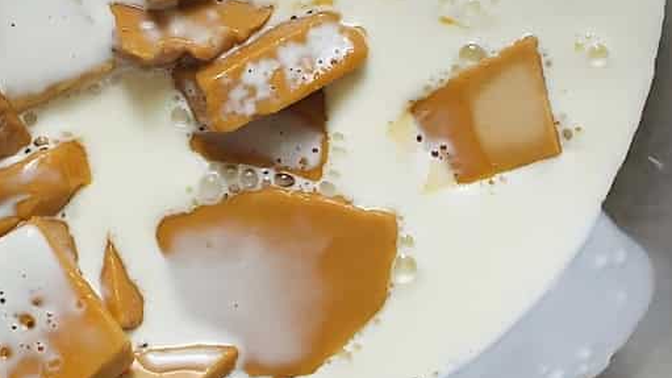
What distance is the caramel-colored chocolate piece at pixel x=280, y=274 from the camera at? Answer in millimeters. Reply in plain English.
Seen from the camera, the caramel-colored chocolate piece at pixel x=280, y=274 lies at a depth of 408 mm.
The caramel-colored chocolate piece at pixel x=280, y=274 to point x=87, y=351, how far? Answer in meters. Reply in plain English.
The vector from the caramel-colored chocolate piece at pixel x=280, y=274 to point x=87, y=351 has a length of 0.037 m.
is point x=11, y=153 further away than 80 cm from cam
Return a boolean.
false
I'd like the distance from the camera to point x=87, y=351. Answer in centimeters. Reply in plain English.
Point x=87, y=351 appears at a camera distance of 39.0 cm.
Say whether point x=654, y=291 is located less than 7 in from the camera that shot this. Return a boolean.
false
